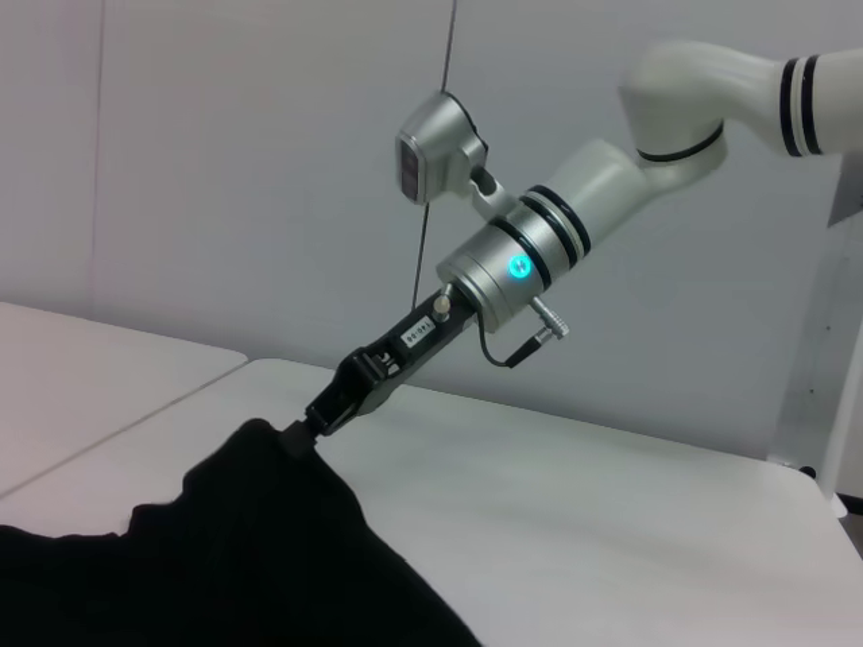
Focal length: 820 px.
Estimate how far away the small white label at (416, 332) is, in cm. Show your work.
True size: about 2.2 cm
Opposite edges: (404, 343), (431, 321)
Apparent size = sqrt((431 - 404)^2 + (343 - 321)^2) = 35 px
Distance = focal length * true size / apparent size = 820 * 2.2 / 35 = 51.5 cm
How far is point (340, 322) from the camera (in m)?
0.91
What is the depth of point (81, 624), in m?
0.41
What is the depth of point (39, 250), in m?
0.94
